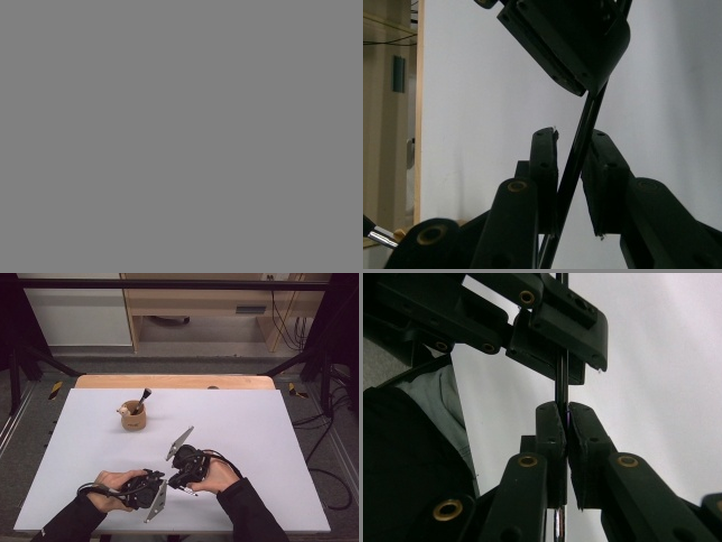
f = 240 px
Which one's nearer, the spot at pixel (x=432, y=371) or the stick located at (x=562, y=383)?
stick located at (x=562, y=383)

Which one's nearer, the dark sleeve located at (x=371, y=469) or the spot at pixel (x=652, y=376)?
spot at pixel (x=652, y=376)

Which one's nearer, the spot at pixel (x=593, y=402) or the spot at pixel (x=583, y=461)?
spot at pixel (x=583, y=461)

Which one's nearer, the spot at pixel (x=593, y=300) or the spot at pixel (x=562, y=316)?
spot at pixel (x=562, y=316)

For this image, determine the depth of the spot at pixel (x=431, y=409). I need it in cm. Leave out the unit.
34.1

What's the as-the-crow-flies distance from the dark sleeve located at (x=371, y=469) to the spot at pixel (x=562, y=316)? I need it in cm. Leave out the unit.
26.5

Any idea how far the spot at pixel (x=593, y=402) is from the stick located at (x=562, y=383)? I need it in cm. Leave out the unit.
10.4

